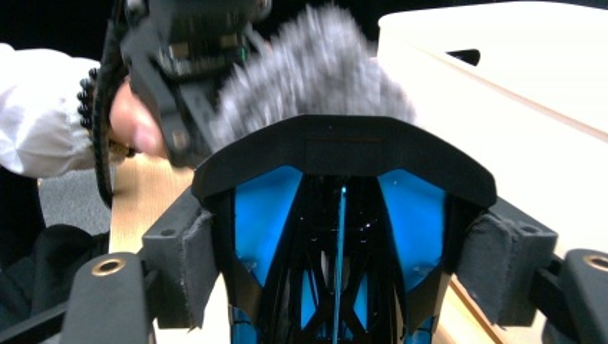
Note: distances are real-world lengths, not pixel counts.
Straight-line distance, pixel (x=158, y=250) to pixel (x=268, y=149)? 3 centimeters
How much distance separates the camera from pixel (x=509, y=162)? 15 centimeters
Report the depth value at pixel (x=128, y=261). 6 centimeters
How far would I have to move to get from pixel (x=128, y=261) to pixel (x=509, y=162) in a straight line? 17 centimeters
Guess how far pixel (x=158, y=250) is from the lens. 6 centimeters
